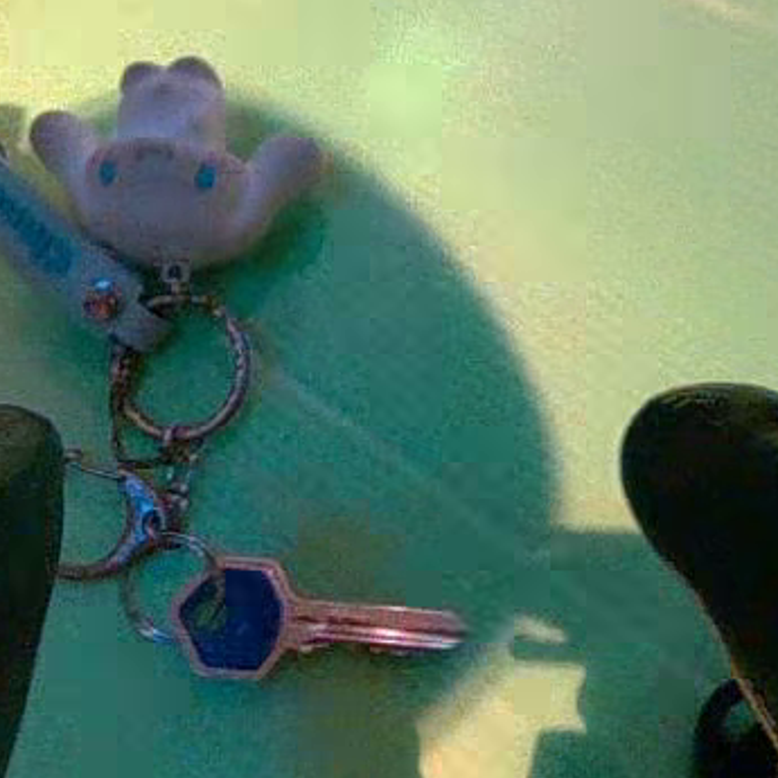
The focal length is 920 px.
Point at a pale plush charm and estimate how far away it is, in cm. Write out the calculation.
Position in the image: (168, 165)
Edges: (117, 102), (257, 243)
Apparent size = √((257 − 117)² + (243 − 102)²) = 199 px
Actual size ≈ 3.5 cm
Depth = focal length × actual size ÷ apparent size = 920 × 3.5 ÷ 199 = 16.2 cm
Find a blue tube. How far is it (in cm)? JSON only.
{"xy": [19, 222], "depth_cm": 16.3}
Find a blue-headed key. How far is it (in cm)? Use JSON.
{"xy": [294, 623], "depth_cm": 14.3}
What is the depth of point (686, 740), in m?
0.14
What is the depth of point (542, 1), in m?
0.18
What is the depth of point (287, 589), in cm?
14.5
